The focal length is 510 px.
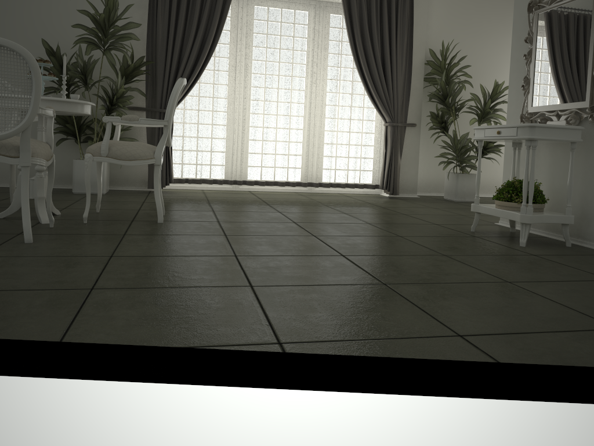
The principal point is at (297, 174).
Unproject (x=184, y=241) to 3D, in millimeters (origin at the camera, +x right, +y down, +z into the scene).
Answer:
(-655, 393, 2990)

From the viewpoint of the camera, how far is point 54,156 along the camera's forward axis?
10.5ft

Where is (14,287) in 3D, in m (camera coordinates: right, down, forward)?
(-1.07, 0.43, 1.93)

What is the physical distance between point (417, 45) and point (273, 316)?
5693 millimetres

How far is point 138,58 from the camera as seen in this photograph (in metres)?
5.67

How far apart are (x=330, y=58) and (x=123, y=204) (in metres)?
3.20

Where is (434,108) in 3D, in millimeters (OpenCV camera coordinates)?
(1919, -925, 7163)

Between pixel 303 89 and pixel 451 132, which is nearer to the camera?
pixel 303 89

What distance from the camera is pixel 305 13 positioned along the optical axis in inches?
249

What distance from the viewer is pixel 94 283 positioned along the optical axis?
2.04m

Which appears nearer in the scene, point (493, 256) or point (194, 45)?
point (493, 256)

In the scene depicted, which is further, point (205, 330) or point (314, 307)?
point (314, 307)

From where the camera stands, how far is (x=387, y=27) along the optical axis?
6344 millimetres

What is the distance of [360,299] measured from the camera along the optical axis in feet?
6.52

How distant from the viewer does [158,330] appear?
1560 millimetres

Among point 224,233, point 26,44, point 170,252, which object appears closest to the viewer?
point 170,252

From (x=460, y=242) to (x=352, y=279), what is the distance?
1.39 meters

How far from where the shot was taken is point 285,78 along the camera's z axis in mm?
6277

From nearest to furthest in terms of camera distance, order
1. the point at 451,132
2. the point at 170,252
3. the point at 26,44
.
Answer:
1. the point at 170,252
2. the point at 26,44
3. the point at 451,132

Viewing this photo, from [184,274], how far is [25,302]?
653 mm

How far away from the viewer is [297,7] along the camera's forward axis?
6312 millimetres

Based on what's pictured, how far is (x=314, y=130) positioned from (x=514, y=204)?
3.29 m

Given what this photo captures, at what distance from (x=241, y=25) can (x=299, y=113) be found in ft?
4.12
